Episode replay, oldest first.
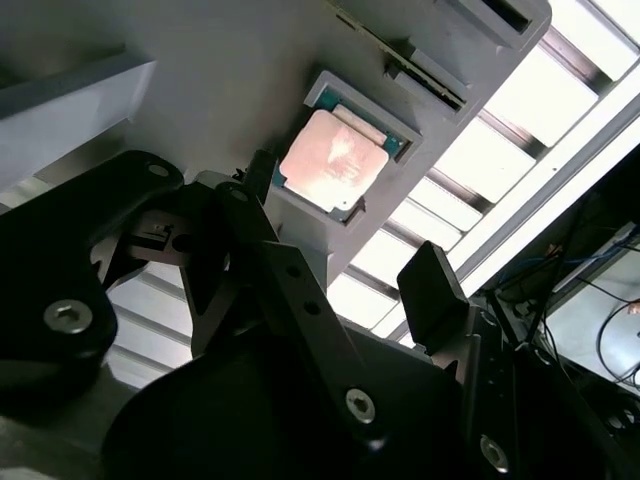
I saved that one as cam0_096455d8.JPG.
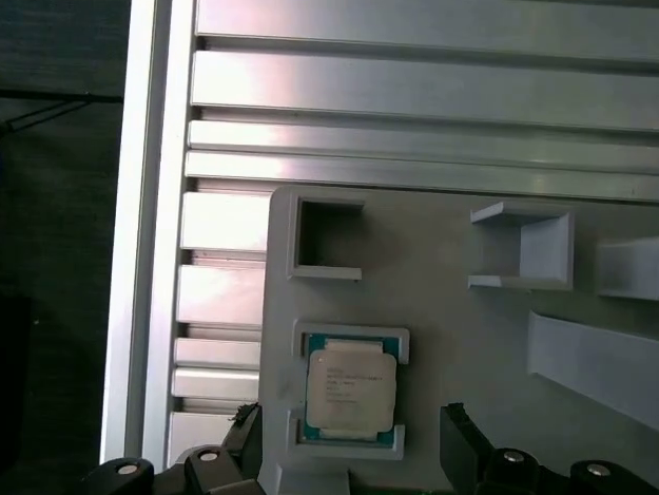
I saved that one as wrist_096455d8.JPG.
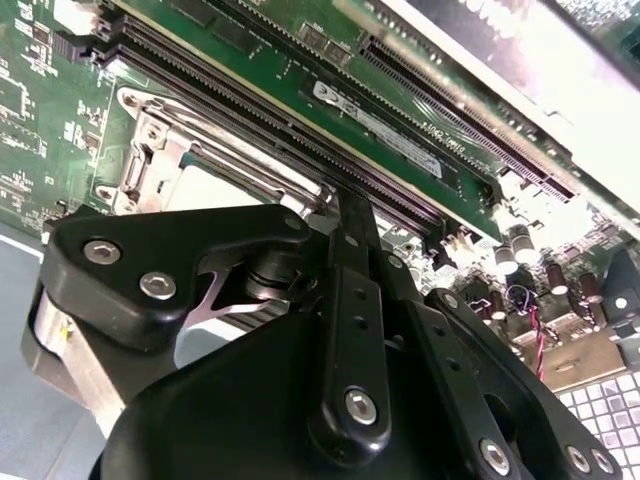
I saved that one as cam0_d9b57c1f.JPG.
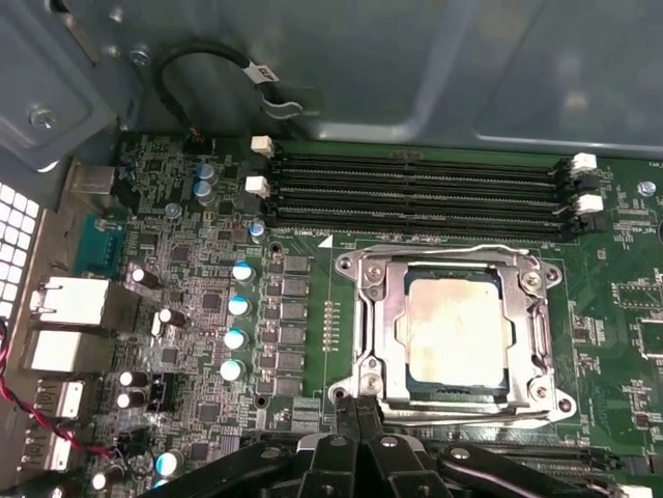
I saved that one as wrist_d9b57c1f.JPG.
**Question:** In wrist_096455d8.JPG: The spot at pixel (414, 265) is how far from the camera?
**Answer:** roughly 22.2 cm

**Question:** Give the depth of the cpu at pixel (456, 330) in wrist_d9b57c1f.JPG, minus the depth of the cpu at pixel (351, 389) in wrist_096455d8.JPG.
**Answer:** -3.3 cm

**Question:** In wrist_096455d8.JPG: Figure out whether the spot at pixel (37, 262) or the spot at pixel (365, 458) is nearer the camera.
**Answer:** the spot at pixel (365, 458)

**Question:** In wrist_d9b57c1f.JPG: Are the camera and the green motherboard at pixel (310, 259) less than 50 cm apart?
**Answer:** yes

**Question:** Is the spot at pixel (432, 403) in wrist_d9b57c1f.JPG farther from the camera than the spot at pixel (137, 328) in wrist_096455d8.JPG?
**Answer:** no

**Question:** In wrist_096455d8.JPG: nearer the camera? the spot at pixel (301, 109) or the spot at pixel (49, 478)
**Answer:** the spot at pixel (301, 109)

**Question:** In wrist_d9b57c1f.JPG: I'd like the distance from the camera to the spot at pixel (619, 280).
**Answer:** roughly 18.6 cm

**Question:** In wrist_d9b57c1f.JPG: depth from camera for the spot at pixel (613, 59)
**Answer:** roughly 14.7 cm

